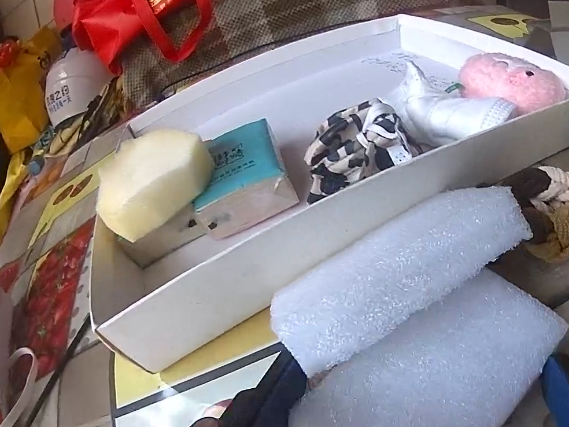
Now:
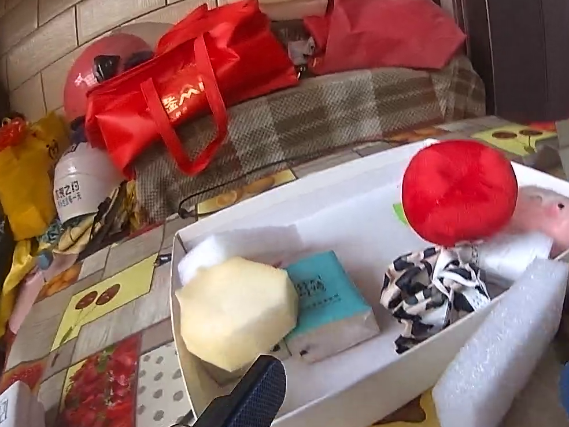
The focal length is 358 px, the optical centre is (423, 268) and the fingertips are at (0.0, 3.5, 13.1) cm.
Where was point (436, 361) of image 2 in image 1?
[334, 226]
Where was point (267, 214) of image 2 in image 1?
[225, 91]
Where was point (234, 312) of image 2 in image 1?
[140, 179]
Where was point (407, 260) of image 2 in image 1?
[341, 115]
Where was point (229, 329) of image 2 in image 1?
[129, 196]
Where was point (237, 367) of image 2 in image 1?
[138, 236]
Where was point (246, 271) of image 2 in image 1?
[165, 139]
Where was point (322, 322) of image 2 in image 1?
[231, 189]
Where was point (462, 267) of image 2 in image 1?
[388, 119]
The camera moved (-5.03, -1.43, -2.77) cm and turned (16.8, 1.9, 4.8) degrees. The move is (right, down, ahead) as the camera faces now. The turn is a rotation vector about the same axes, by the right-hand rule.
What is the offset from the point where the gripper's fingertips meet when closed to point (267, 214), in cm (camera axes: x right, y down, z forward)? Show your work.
Same point in image 1: (225, 91)
Lens distortion: too large to triangulate
Depth ≈ 31.5 cm
Right of the camera ≈ -14.8 cm
Down from the camera ≈ -5.1 cm
Offset = (right, down, depth) − fingertips = (-14.8, -5.1, 31.5) − (0.0, 3.5, 13.1) = (-14.8, -8.6, 18.4) cm
Is that point where the fingertips would close? no
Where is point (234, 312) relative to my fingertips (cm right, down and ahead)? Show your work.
Same point in image 1: (140, 179)
Lens distortion: too large to triangulate
Depth ≈ 15.3 cm
Right of the camera ≈ -9.0 cm
Down from the camera ≈ 2.1 cm
Offset = (right, down, depth) − fingertips = (-9.0, 2.1, 15.3) − (0.0, 3.5, 13.1) = (-9.0, -1.4, 2.2) cm
Is that point where the fingertips would close? no
